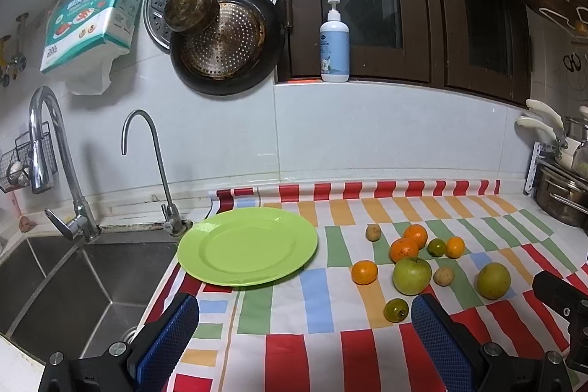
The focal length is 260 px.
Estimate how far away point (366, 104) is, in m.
0.48
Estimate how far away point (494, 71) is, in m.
0.47
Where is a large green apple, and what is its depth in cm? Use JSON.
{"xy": [412, 275], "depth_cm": 28.2}
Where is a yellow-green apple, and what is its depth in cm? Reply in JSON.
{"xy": [493, 280], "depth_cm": 25.7}
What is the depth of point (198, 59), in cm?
37.5
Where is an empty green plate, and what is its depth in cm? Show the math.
Position in the image: (247, 247)
Endpoints: (176, 254), (318, 239)
Span in the image = √((318 − 176)² + (254 − 239)²) = 143 px
Physical span ≈ 21.8 cm
Distance from the camera = focal length × physical span ÷ span in the image = 260 × 21.8 ÷ 143 = 39.6 cm
